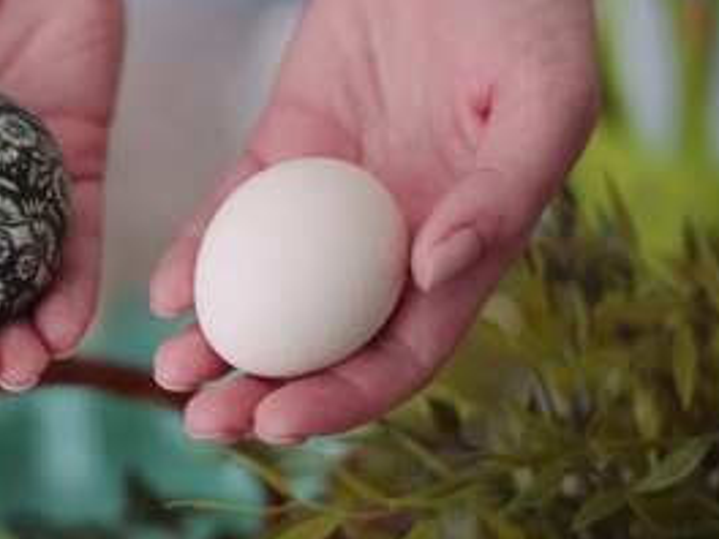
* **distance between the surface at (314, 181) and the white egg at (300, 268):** 0.9 in
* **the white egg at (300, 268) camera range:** 19.8 in
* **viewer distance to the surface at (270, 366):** 19.8 in
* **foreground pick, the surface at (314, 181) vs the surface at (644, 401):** The surface at (644, 401)
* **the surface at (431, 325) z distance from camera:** 19.5 in
